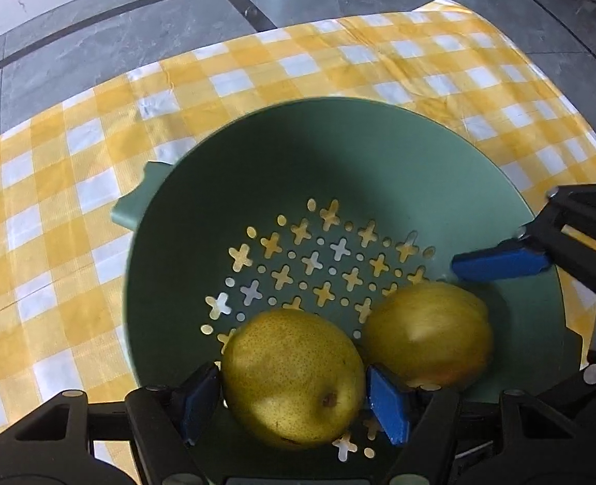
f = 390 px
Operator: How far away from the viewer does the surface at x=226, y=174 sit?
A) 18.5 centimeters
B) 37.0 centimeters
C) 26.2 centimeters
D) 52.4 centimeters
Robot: A) 18.5 centimeters
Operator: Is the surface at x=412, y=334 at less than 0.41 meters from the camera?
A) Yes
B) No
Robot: A) Yes
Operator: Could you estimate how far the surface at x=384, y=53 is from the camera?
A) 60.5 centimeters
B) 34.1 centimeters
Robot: B) 34.1 centimeters
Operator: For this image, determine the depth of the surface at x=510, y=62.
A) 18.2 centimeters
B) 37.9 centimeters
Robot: B) 37.9 centimeters
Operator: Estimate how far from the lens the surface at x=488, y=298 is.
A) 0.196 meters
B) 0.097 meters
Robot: A) 0.196 meters
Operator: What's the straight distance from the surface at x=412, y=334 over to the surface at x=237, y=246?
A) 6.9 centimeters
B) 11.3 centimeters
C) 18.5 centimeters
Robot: B) 11.3 centimeters
